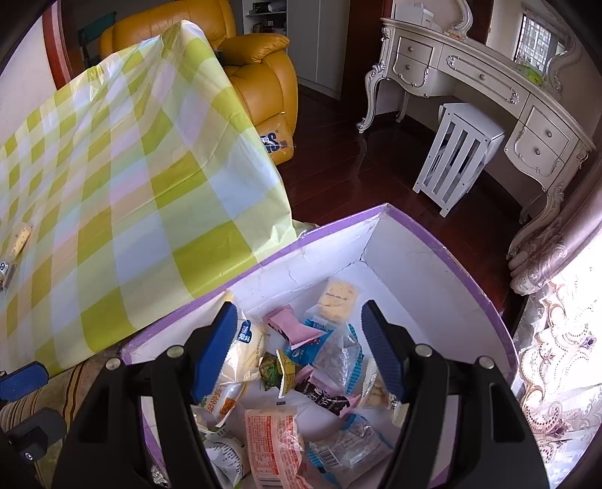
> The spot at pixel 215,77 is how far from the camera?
The spot at pixel 215,77 sits about 17.5 cm away.
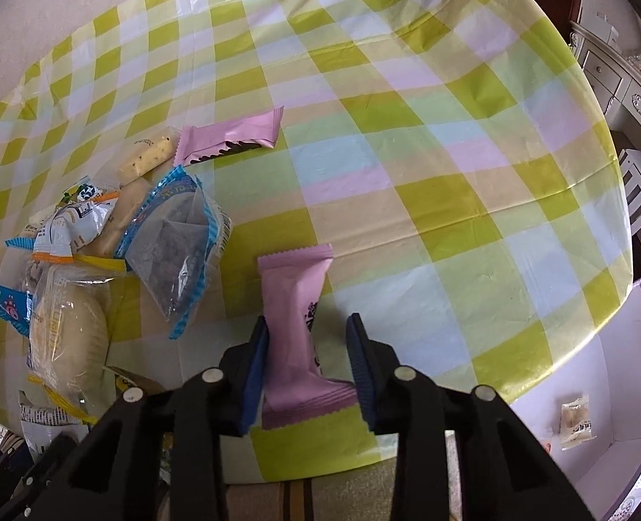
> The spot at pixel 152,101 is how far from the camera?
The spot at pixel 152,101 sits about 24.8 cm away.
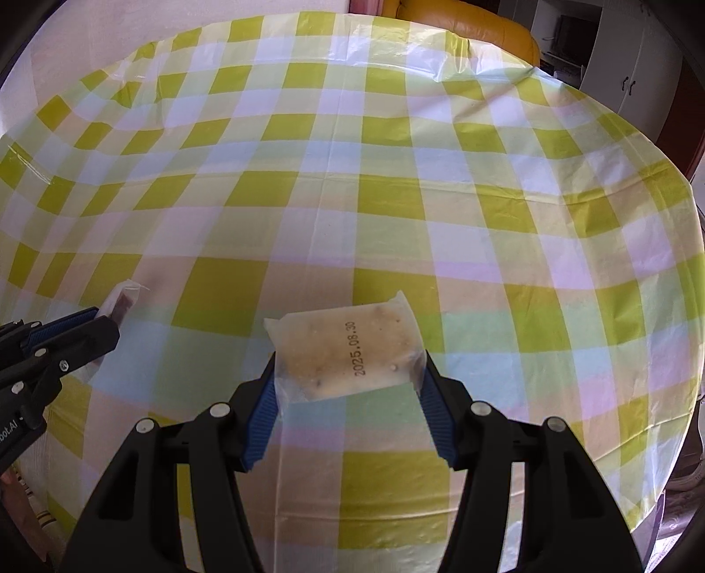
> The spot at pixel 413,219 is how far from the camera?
The spot at pixel 413,219 sits about 20.7 cm away.
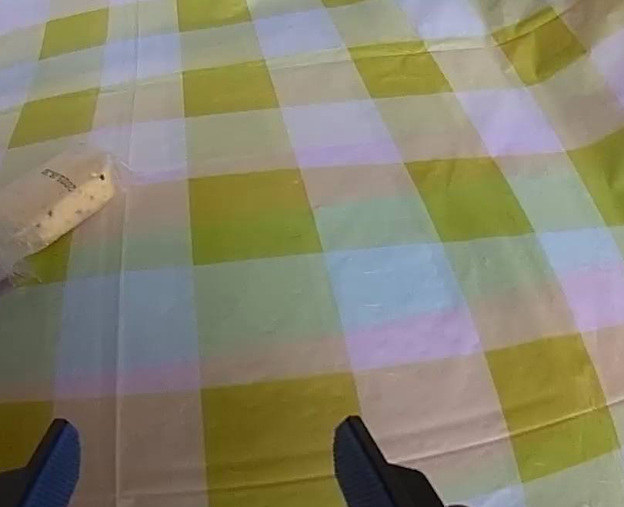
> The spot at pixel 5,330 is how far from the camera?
The spot at pixel 5,330 sits about 16.5 cm away.
